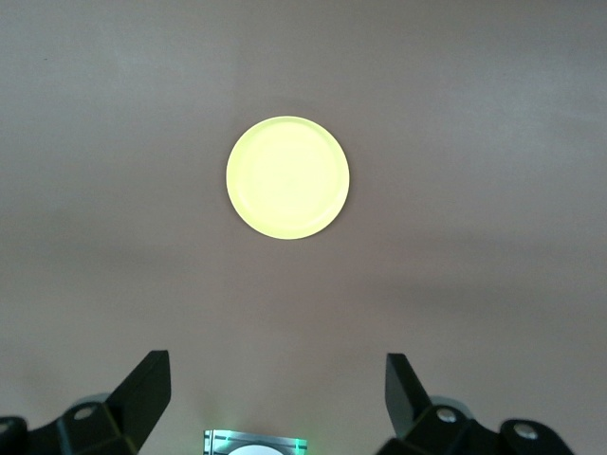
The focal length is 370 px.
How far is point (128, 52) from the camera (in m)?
0.529
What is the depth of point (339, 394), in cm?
66.4
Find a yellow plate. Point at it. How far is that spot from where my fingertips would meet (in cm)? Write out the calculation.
Where the fingertips would meet: pixel (281, 362), depth ≈ 16.4 cm
Yellow plate: pixel (287, 174), depth ≈ 56.6 cm
Ahead = object depth − fingertip depth = 56.6 − 16.4 = 40.2 cm
Right of the fingertips ≈ -1.7 cm
Down from the fingertips ≈ -14.3 cm
Distance = √(ahead² + right² + down²) = √(40.2² + (-1.7)² + (-14.3)²) = 42.7 cm
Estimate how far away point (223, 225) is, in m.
0.590
